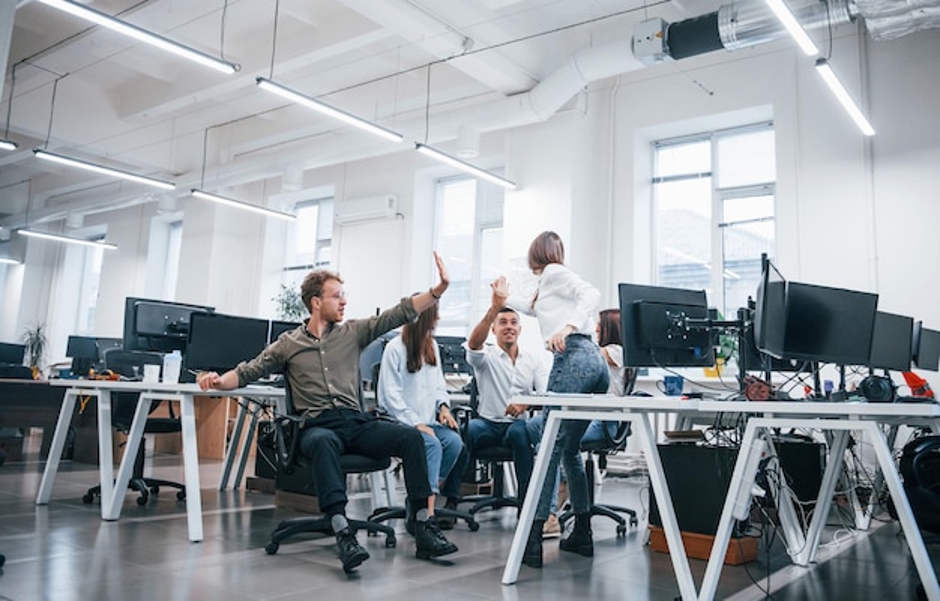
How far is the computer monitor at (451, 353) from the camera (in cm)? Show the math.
Endpoints: (449, 336), (458, 374)
Physical size ≈ 27.1 cm
Apparent size = √((458 - 449)² + (374 - 336)²) = 39 px
Focal length ≈ 700 px
Depth = focal length × physical size / apparent size = 700 × 27.1 / 39 = 486.4 cm
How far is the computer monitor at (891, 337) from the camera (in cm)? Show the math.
Endpoints: (896, 314), (889, 370)
Physical size ≈ 33.6 cm
Apparent size = √((896 - 889)² + (370 - 314)²) = 56 px
Depth = focal length × physical size / apparent size = 700 × 33.6 / 56 = 420.0 cm
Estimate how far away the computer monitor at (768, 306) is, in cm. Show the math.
Endpoints: (769, 257), (766, 354)
Physical size ≈ 34.8 cm
Apparent size = √((769 - 766)² + (354 - 257)²) = 97 px
Depth = focal length × physical size / apparent size = 700 × 34.8 / 97 = 251.1 cm
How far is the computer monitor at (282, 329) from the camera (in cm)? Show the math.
Endpoints: (269, 342), (301, 322)
Physical size ≈ 21.3 cm
Apparent size = √((301 - 269)² + (342 - 322)²) = 38 px
Depth = focal length × physical size / apparent size = 700 × 21.3 / 38 = 392.4 cm
